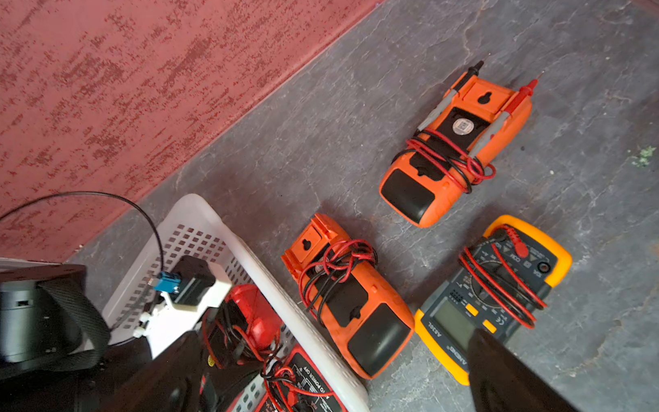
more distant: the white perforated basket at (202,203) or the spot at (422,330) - the white perforated basket at (202,203)
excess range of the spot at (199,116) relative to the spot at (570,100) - 23.2 centimeters
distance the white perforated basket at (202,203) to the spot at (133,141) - 28.6 centimeters
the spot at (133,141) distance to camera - 50.9 centimeters
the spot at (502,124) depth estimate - 26.8 centimeters
